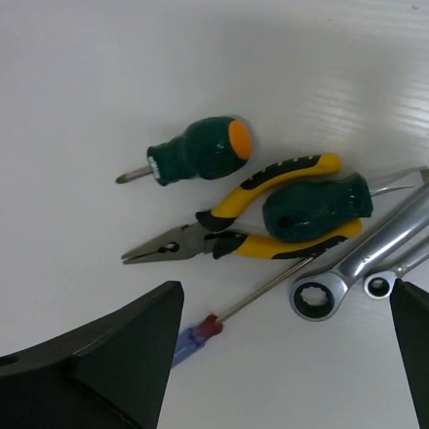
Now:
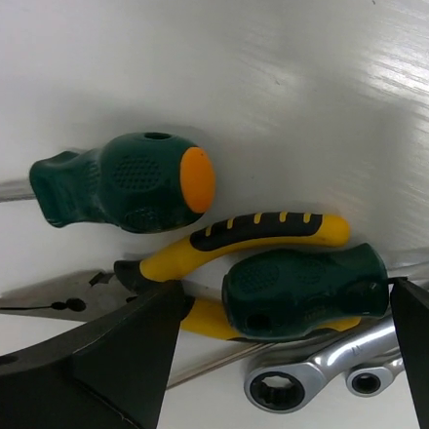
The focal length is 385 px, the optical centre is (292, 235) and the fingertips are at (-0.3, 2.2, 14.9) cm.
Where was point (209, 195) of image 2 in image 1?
[248, 147]
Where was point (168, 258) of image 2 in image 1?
[228, 202]
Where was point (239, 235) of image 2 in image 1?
[270, 174]
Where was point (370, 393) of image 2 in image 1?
[382, 294]
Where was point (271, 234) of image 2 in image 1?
[290, 169]
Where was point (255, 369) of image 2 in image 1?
[296, 281]
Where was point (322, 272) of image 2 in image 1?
[325, 192]
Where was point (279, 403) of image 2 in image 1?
[316, 311]
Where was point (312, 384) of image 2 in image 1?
[339, 291]
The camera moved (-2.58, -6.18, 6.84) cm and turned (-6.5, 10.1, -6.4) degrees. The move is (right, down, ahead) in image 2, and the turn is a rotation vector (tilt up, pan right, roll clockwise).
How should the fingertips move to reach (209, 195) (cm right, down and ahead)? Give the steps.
Same point in image 1: (248, 147)
Lens distortion: small
With the camera's turn undone = (248, 147) rotated by (6.5, -10.1, 6.4) degrees = (188, 87)
Disparity in y = 87 - 195 = -108 px
Pixels from centre = 87 - 235 = -148 px
Depth = (focal length * move down - pixels from centre * move ahead) / disparity = (385 * (-6.18) - (-148) * 6.84) / (-108) = (-2379.3 - (-1012.32)) / (-108) = -1366.98 / (-108) = 12.7 cm
Right of the camera = (x - centre x) * depth / focal length = (209 - 292) * 12.7 / 385 = -2.7 cm
Down from the camera = (y - centre y) * depth / focal length = (195 - 235) * 12.7 / 385 = -1.3 cm
From the fingertips = (right, down, depth) - fingertips = (-2.7, -1.3, 12.7) - (-0.3, 2.2, 14.9) = (-2.4, -3.5, -2.2) cm
Between the fingers? no
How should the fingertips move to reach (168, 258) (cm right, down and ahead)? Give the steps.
Same point in image 1: (228, 202)
Lens distortion: small
With the camera's turn undone = (228, 202) rotated by (6.5, -10.1, 6.4) degrees = (161, 143)
Disparity in y = 143 - 258 = -115 px
Pixels from centre = 143 - 235 = -92 px
Depth = (focal length * move down - pixels from centre * move ahead) / disparity = (385 * (-6.18) - (-92) * 6.84) / (-115) = (-2379.3 - (-629.28)) / (-115) = -1750.02 / (-115) = 15.2 cm
Right of the camera = (x - centre x) * depth / focal length = (168 - 292) * 15.2 / 385 = -4.9 cm
Down from the camera = (y - centre y) * depth / focal length = (258 - 235) * 15.2 / 385 = 0.9 cm
From the fingertips = (right, down, depth) - fingertips = (-4.9, 0.9, 15.2) - (-0.3, 2.2, 14.9) = (-4.6, -1.3, 0.3) cm
Between the fingers? maybe
